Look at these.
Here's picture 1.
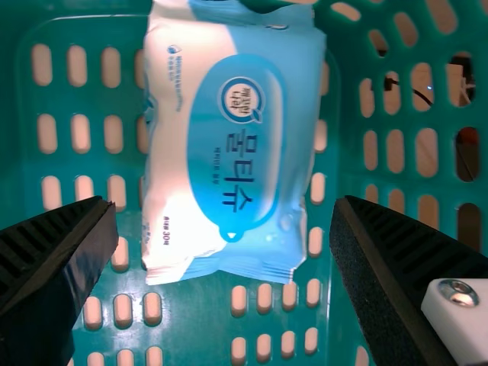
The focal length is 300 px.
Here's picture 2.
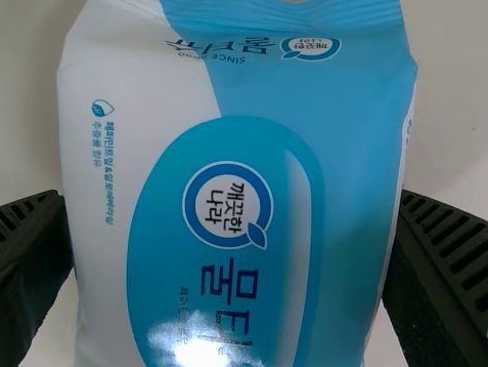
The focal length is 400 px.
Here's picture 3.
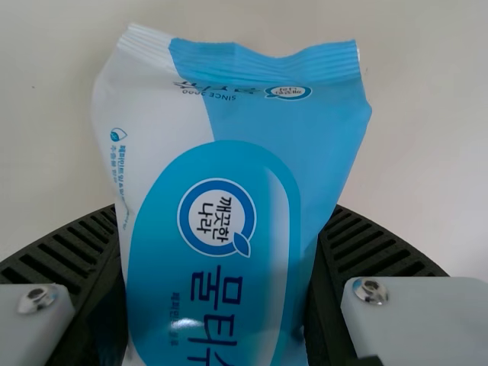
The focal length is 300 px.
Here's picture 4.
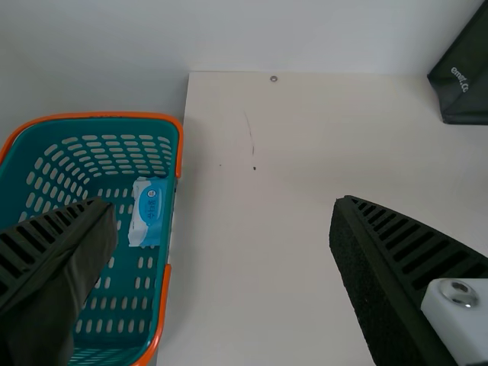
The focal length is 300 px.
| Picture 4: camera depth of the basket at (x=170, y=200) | 0.41m. |
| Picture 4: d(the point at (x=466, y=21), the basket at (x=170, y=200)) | 0.58m. |
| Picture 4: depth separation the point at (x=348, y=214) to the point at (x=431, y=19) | 0.40m. |
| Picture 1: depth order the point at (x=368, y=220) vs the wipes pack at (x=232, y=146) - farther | The wipes pack at (x=232, y=146). |
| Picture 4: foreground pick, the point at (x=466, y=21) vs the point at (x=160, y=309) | The point at (x=160, y=309). |
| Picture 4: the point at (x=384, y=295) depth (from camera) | 0.07m. |
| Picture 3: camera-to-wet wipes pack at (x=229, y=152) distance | 0.08m. |
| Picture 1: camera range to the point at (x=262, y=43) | 0.13m. |
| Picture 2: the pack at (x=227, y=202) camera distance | 0.08m. |
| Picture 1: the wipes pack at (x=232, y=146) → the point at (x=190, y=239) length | 0.05m. |
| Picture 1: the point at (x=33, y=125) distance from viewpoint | 0.16m. |
